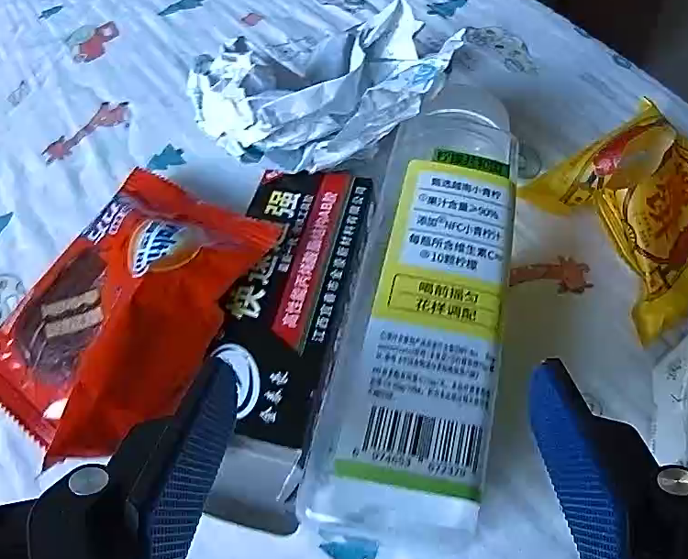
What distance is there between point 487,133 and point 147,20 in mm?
239

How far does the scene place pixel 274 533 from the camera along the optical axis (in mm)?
162

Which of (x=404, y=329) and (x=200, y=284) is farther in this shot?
(x=200, y=284)

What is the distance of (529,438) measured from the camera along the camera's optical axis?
0.589 ft

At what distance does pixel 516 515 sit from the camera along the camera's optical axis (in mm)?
166

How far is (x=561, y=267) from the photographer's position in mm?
213

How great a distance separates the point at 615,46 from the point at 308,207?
1235 millimetres

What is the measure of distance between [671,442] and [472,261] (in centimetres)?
9.4

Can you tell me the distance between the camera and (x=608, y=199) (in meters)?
0.184

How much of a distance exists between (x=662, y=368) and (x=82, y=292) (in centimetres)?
21.0

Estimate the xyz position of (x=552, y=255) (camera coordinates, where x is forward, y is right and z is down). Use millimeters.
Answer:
(216, 83, -9)

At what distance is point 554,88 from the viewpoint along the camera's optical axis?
0.881 ft

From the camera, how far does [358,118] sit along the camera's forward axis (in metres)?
0.173

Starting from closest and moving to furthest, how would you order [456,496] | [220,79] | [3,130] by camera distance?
[456,496]
[220,79]
[3,130]

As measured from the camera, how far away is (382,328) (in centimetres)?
14.3

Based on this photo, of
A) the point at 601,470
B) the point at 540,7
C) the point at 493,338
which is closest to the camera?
the point at 601,470

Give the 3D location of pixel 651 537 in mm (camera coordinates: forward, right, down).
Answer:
(67, 43, 39)

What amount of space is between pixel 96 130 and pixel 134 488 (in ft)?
0.758

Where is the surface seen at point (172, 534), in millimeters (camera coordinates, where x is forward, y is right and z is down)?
(82, -28, 42)

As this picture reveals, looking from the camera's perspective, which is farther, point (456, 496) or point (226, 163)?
point (226, 163)

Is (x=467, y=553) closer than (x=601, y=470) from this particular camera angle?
No

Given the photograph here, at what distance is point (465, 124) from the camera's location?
19.0 cm
